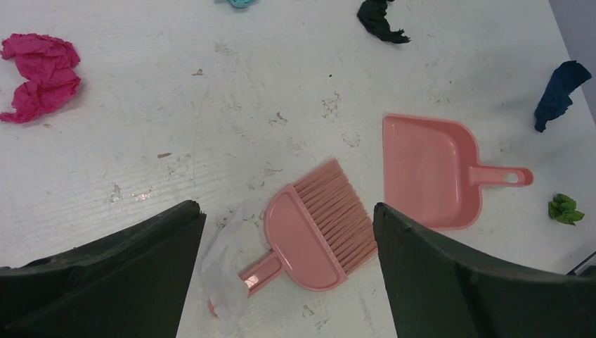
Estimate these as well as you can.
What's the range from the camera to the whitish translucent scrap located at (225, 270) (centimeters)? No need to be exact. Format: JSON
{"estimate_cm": 30}
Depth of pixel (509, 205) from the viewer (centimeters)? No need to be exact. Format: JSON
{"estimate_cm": 44}
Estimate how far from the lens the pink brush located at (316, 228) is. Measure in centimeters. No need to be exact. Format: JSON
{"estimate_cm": 33}
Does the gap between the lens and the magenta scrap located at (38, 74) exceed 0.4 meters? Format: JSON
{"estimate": false}
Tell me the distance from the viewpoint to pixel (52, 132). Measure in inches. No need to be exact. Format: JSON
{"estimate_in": 10}
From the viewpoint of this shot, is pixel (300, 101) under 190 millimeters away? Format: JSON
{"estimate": false}
